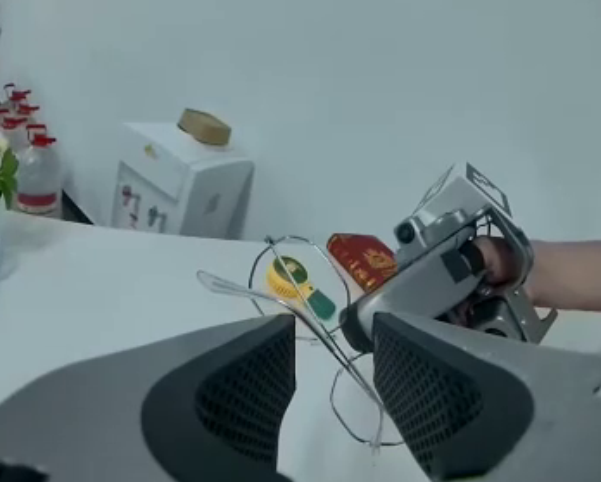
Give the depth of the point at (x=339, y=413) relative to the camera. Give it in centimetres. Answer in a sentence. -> The point at (x=339, y=413) is at a depth of 33.3 cm.
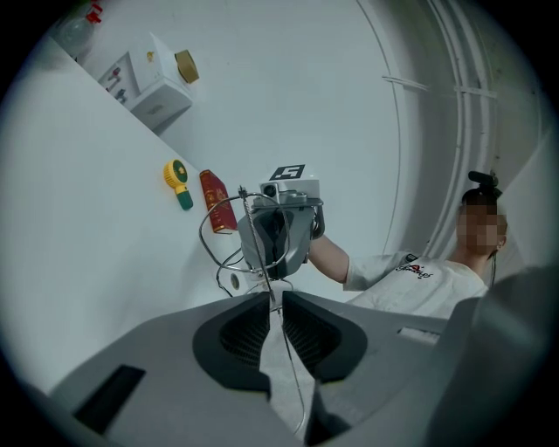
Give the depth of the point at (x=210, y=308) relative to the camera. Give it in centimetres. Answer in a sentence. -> The point at (x=210, y=308) is at a depth of 7.1 cm.
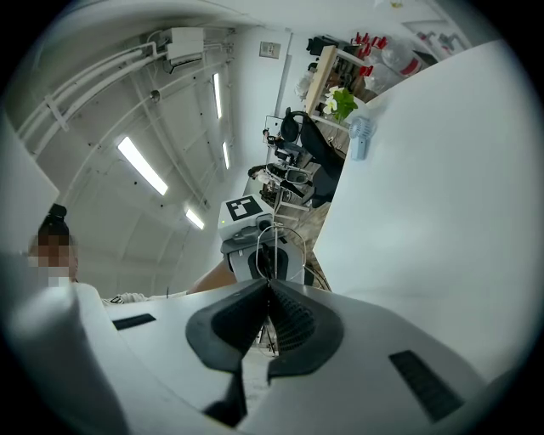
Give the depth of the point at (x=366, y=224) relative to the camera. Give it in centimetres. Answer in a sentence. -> The point at (x=366, y=224) is at a depth of 26.2 cm.
